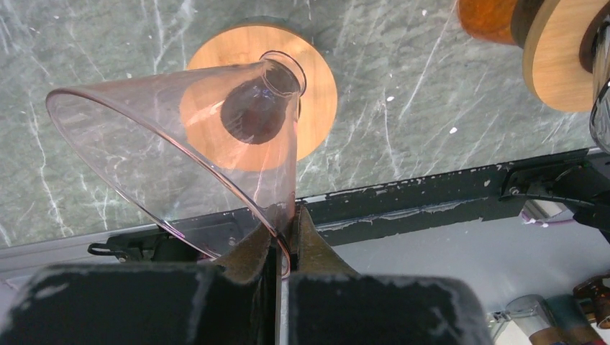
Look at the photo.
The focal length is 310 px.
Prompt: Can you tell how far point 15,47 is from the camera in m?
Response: Roughly 0.291m

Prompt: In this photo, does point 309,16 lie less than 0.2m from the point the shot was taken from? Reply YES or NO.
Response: NO

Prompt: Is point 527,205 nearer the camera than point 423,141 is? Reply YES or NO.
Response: NO

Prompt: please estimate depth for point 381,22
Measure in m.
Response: Roughly 0.314m

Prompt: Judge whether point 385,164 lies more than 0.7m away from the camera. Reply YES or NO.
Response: NO

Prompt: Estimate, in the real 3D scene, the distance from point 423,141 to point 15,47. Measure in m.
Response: Roughly 0.455m

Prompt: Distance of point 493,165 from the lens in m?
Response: Roughly 0.457m

